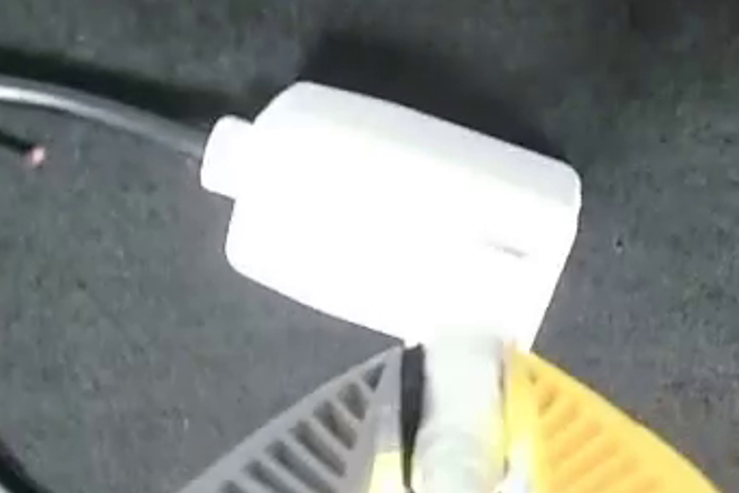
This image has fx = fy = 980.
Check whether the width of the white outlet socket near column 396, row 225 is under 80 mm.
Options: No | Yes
Yes
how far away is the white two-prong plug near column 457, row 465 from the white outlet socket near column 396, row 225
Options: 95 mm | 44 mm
44 mm
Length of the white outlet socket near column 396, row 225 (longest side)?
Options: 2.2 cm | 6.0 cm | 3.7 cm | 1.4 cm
6.0 cm
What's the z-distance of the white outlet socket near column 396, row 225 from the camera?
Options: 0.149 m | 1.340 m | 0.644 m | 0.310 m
0.149 m
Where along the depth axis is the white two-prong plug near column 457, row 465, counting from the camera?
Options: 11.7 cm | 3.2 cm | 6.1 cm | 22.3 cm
11.7 cm
